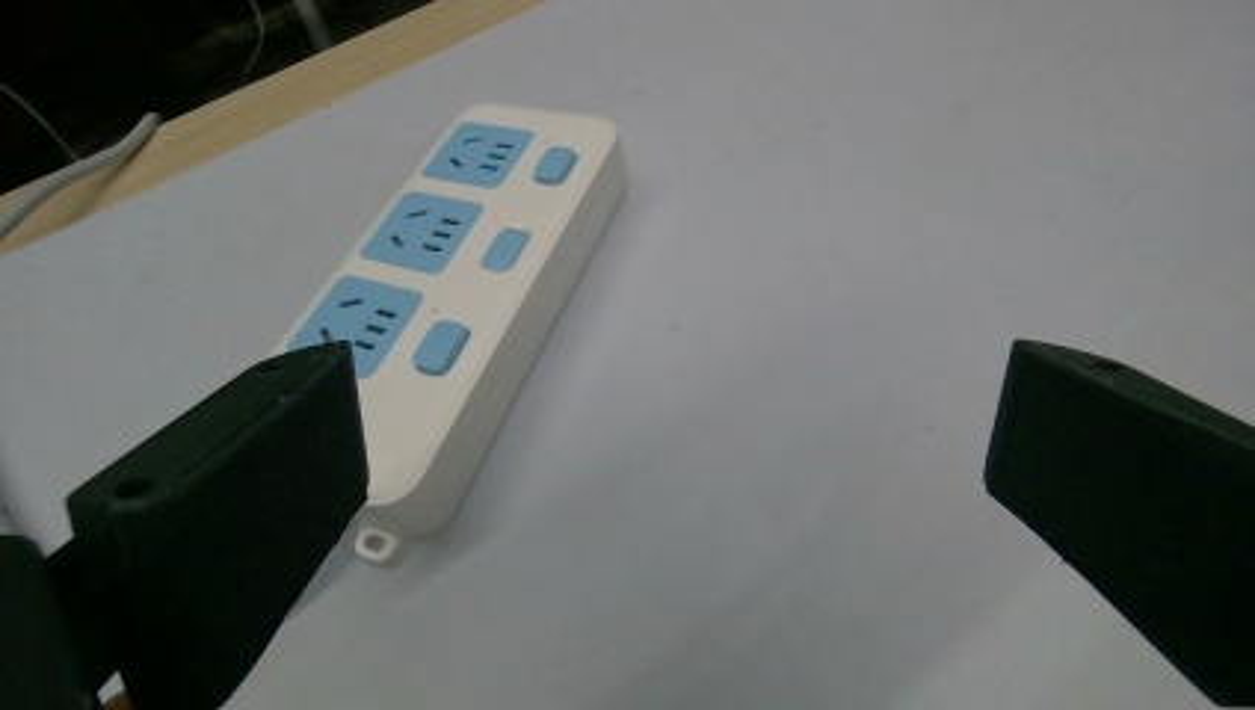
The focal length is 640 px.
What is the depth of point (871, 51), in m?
0.296
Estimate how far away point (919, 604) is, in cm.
16.3
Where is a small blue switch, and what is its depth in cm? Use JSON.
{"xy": [560, 158], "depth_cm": 23.2}
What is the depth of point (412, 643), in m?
0.173
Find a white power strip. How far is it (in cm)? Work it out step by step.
Location: (442, 300)
Endpoints: (343, 264), (531, 363)
Size in pixels = √((531 - 343)² + (363 - 264)²) = 212 px
Actual size ≈ 7.4 cm
Depth = focal length · actual size / size in pixels = 640 · 7.4 / 212 = 22.3 cm
